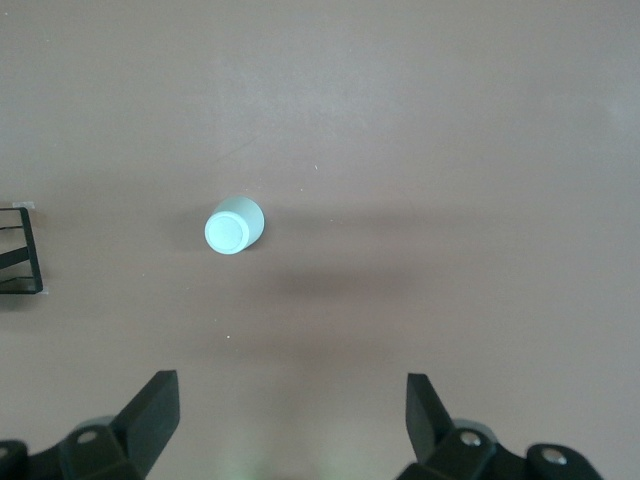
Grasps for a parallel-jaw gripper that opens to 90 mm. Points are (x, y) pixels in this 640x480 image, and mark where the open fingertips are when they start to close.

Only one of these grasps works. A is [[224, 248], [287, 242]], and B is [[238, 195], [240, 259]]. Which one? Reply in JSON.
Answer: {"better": "B", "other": "finger_hits_object"}

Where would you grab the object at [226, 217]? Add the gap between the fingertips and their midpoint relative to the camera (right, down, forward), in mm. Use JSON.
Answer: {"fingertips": [[213, 204], [255, 249]], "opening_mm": 81, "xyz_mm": [-116, -19, 512]}

